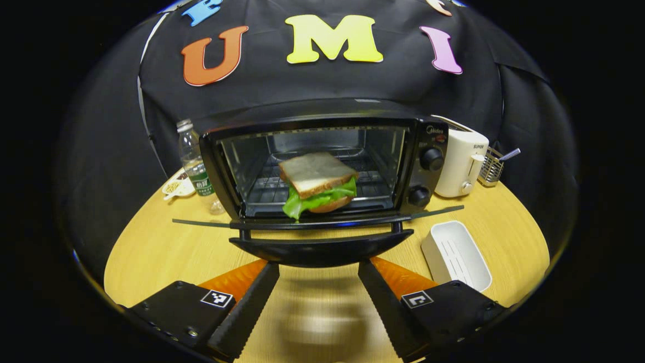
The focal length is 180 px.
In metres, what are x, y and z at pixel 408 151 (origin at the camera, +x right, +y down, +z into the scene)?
(0.110, -0.043, 0.204)

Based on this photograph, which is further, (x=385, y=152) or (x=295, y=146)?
(x=295, y=146)

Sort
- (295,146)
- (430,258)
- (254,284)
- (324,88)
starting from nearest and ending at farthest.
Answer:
(254,284) < (430,258) < (295,146) < (324,88)

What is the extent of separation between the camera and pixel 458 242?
0.203m

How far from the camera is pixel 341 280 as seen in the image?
0.197m

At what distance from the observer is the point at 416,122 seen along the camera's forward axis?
18.0cm

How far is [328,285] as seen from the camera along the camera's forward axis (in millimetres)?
190

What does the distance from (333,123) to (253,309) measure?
20.1cm

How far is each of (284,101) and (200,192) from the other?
1.412 feet

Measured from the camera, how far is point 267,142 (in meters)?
0.391

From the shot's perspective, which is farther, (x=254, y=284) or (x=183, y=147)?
(x=183, y=147)

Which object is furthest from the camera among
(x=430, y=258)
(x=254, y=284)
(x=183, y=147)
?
(x=183, y=147)

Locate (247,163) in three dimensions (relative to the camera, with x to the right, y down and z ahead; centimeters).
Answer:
(-12.6, -3.4, 27.8)

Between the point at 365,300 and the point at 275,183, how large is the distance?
0.265 m

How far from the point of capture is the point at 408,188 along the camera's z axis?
23.2 centimetres

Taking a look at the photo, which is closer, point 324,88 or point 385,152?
point 385,152

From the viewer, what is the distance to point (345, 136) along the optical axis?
407mm

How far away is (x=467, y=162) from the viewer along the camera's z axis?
0.815 feet

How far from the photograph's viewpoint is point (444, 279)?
0.146 m

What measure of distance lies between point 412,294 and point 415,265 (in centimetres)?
17.4

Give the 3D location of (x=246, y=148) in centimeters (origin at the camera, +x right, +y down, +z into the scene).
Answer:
(-12.9, -6.2, 27.3)

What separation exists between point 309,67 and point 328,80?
88 millimetres

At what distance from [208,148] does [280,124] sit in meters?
0.098
